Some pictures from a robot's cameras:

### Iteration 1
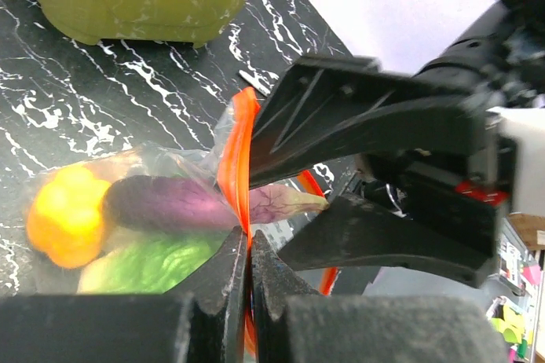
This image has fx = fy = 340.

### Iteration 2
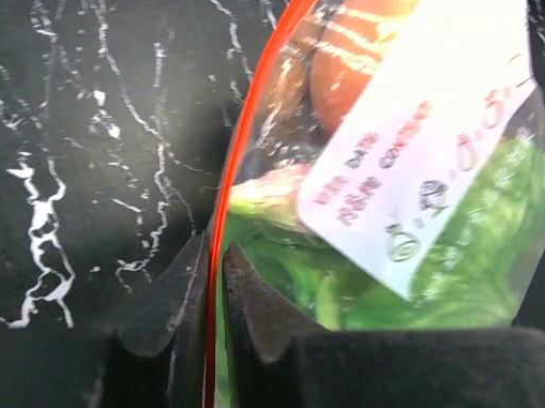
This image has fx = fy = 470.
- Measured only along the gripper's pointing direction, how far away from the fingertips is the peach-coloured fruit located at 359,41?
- ~0.048 m.
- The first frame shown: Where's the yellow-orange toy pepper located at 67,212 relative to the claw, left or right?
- Left.
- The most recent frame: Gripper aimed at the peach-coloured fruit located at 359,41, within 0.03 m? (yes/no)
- No.
